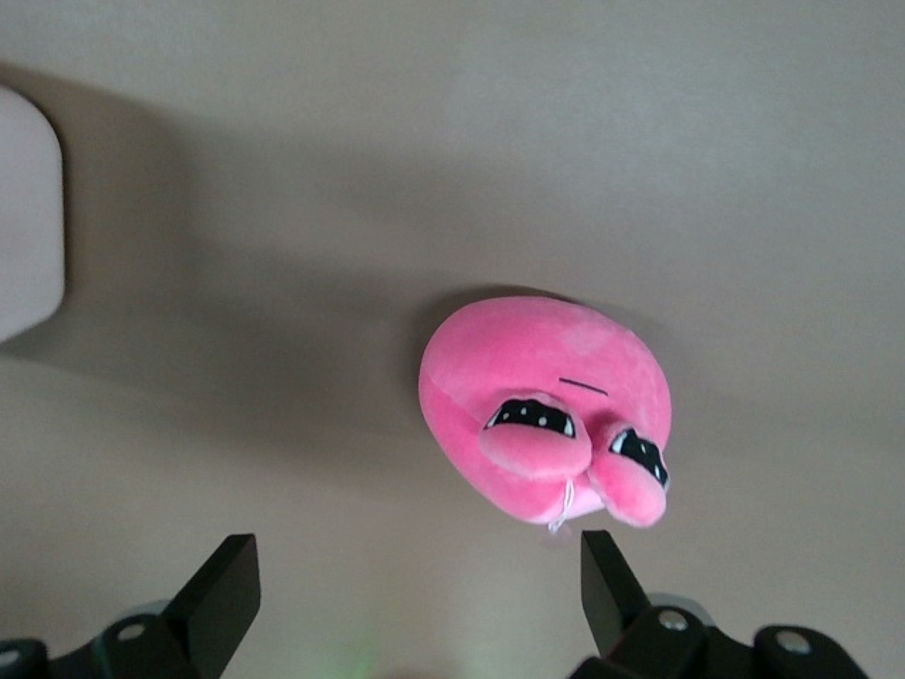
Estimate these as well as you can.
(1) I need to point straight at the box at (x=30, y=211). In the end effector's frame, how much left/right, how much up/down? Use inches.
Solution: 12.0 inches left; 5.0 inches up.
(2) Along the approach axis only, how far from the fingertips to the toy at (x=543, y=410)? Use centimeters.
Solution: ~15.6 centimeters.
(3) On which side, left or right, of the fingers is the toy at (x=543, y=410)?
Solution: Right.
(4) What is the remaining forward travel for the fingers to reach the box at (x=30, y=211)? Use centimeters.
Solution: ~26.0 centimeters.
